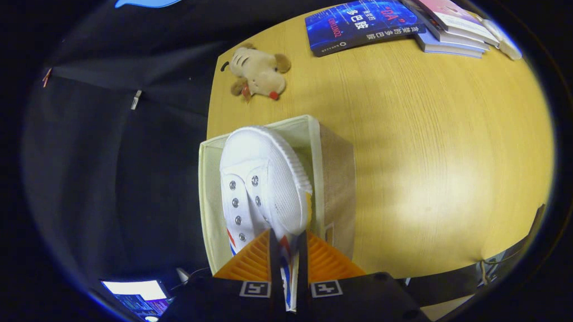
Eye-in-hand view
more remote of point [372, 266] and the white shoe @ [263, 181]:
Point [372, 266]
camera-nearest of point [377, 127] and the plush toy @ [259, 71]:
Point [377, 127]
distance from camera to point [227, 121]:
53.6 centimetres
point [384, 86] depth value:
29.2 centimetres
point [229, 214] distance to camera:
16.4 centimetres
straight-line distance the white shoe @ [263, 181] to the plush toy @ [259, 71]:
36.6 centimetres
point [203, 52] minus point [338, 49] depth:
31.3 centimetres
